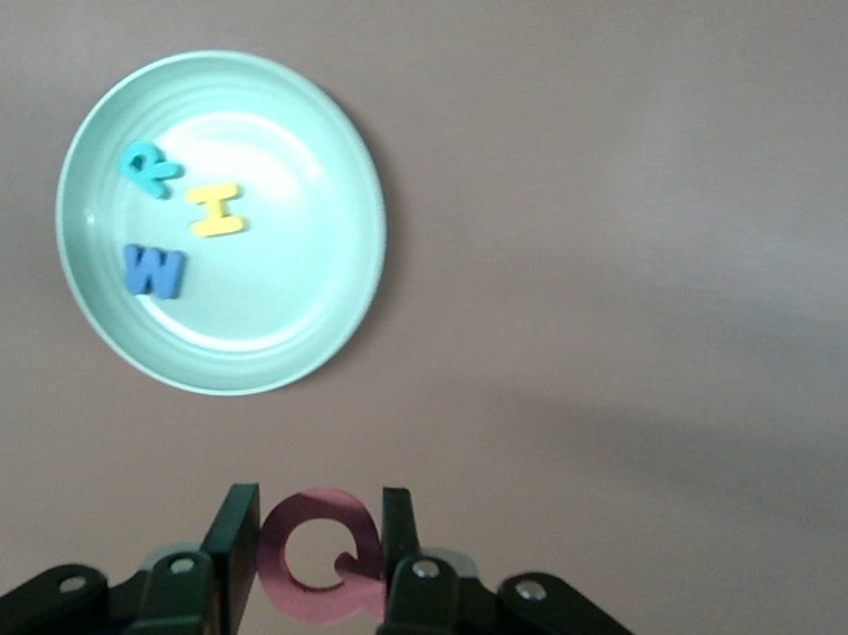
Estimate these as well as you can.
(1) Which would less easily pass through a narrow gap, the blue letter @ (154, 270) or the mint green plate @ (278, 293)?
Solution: the mint green plate
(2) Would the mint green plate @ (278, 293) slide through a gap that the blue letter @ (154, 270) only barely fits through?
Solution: no
